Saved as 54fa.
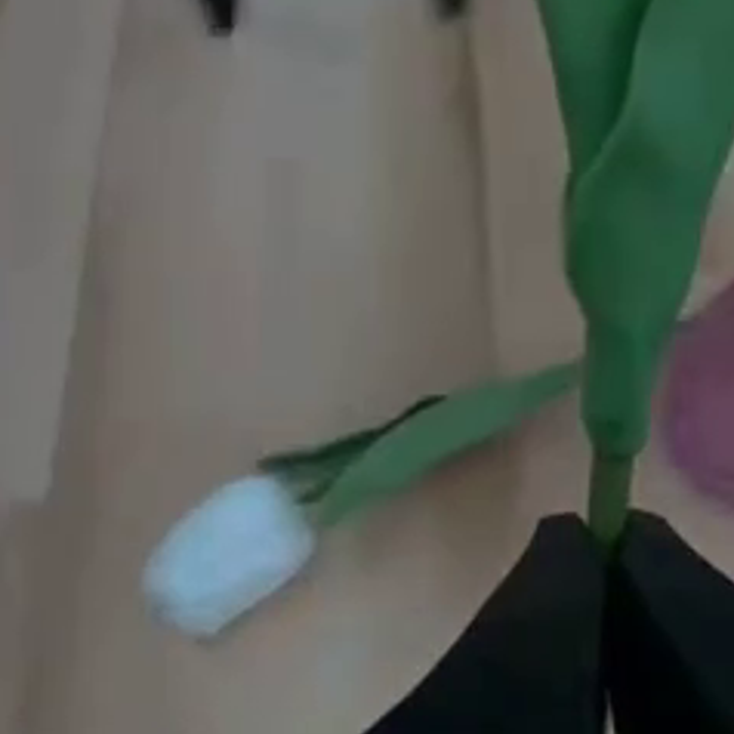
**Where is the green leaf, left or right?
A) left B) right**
B

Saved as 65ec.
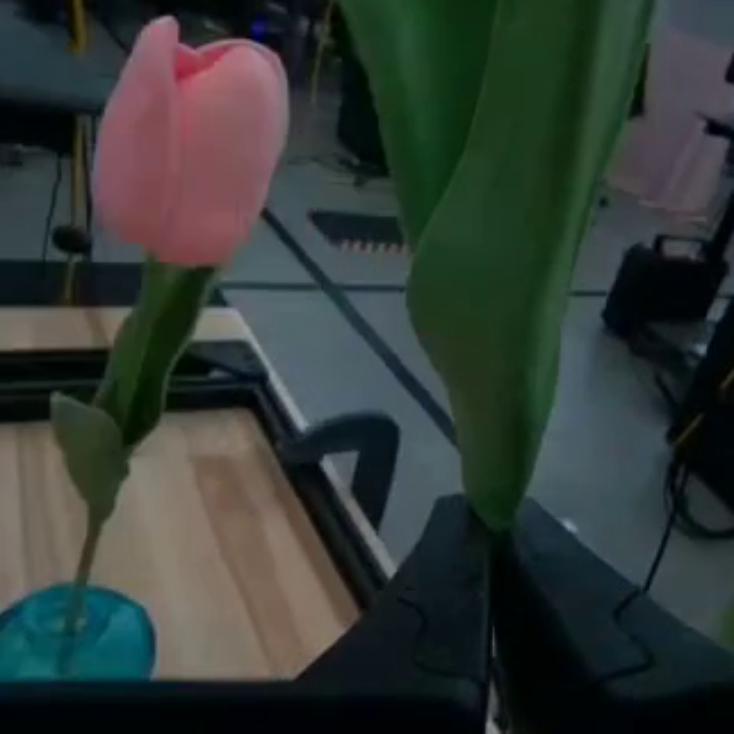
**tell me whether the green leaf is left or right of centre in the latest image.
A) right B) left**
B

